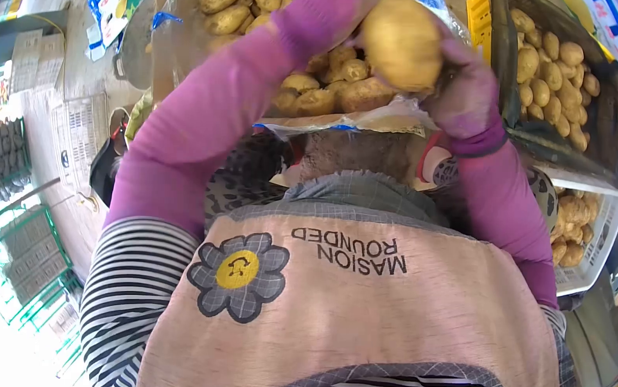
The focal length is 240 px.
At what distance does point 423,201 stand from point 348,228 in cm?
20.3

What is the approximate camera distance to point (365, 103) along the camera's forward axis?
1.264 feet

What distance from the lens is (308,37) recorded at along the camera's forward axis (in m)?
0.171

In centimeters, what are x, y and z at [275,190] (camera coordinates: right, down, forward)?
(-6.6, -0.6, 47.5)

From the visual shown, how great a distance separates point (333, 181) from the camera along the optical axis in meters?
0.347

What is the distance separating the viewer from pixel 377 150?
68.2cm

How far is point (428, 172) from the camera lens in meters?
0.610

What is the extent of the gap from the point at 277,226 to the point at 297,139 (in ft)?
1.902

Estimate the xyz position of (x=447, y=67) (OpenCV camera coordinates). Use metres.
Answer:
(0.139, -0.127, 0.188)

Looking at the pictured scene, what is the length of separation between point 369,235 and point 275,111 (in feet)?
1.130

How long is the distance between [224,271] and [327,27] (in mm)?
199

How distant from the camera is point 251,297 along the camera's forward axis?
129 millimetres

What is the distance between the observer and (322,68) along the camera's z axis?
460mm

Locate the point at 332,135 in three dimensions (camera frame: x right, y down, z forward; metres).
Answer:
(0.069, -0.168, 0.687)

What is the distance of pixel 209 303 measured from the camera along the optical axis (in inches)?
4.80

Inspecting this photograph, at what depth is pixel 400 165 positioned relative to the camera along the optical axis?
0.680 meters

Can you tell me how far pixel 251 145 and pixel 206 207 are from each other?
199 millimetres
